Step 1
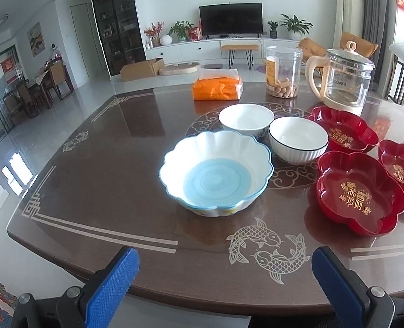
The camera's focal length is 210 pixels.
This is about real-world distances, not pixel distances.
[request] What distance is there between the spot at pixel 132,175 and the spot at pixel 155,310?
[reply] around 67.8 centimeters
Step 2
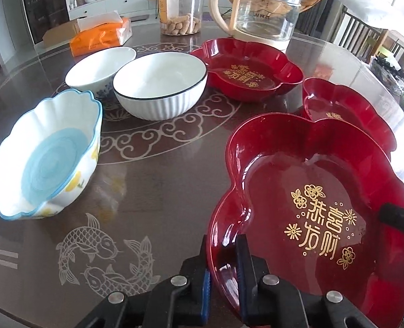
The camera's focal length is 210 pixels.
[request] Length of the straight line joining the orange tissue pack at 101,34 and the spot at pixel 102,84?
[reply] around 28.0 centimeters
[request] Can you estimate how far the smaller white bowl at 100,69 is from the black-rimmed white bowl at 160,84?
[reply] around 12.6 centimeters
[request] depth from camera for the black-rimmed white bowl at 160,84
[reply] around 25.6 centimeters
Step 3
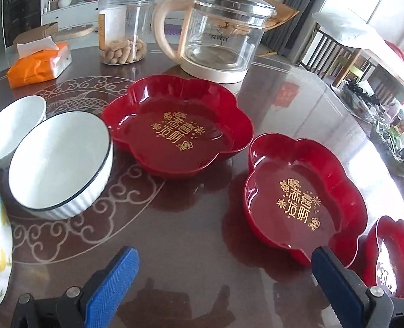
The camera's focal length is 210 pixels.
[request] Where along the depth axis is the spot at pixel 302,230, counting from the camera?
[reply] around 20.5 centimeters
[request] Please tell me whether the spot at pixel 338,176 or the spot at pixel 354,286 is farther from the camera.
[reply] the spot at pixel 338,176
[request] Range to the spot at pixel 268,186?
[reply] around 23.4 centimeters
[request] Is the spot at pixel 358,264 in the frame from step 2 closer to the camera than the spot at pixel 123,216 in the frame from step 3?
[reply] yep
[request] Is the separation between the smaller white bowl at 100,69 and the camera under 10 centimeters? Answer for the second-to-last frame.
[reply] nope
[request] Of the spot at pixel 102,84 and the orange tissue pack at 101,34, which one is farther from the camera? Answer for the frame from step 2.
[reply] the orange tissue pack at 101,34
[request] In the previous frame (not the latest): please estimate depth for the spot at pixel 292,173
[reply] around 15.0 centimeters
